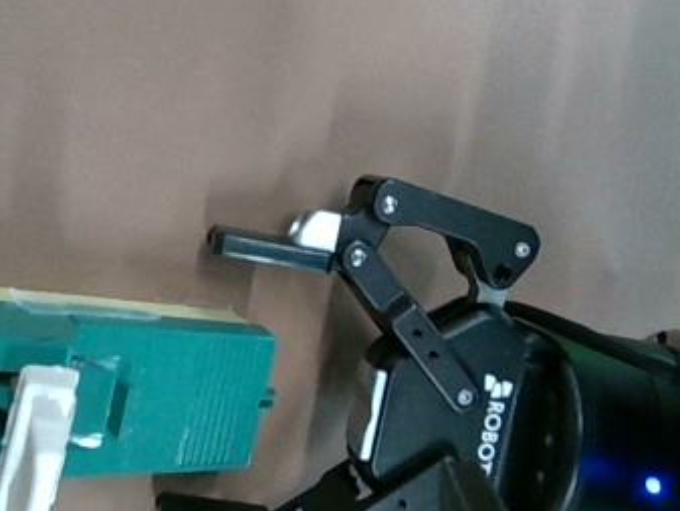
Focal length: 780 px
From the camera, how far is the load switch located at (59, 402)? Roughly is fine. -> 17 cm.
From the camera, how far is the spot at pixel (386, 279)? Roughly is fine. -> 26 cm.
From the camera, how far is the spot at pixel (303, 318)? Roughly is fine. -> 29 cm.
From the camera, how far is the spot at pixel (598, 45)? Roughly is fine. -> 36 cm.
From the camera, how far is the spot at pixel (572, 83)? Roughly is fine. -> 36 cm.
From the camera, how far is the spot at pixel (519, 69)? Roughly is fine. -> 33 cm.
